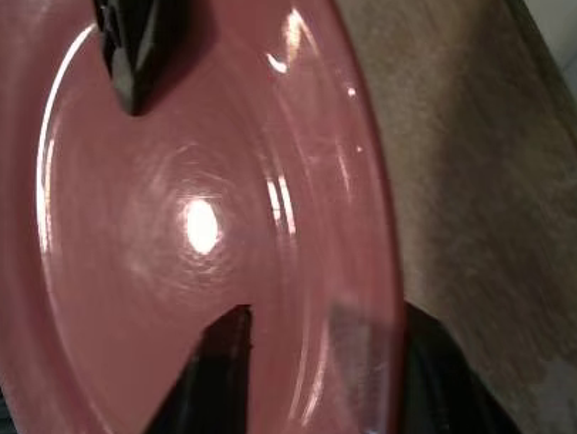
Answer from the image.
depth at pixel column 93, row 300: 0.187 m
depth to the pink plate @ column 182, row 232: 0.151 m
